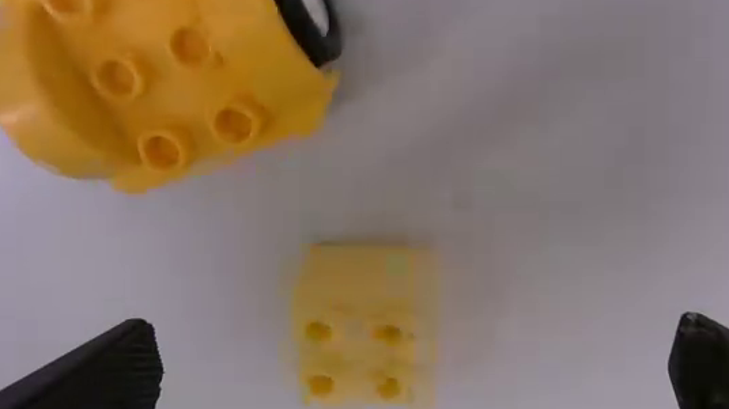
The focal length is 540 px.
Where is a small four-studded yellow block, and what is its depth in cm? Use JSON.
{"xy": [367, 329], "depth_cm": 11.6}
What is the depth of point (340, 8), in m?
0.108
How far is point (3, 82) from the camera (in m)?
0.086
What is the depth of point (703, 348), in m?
0.084
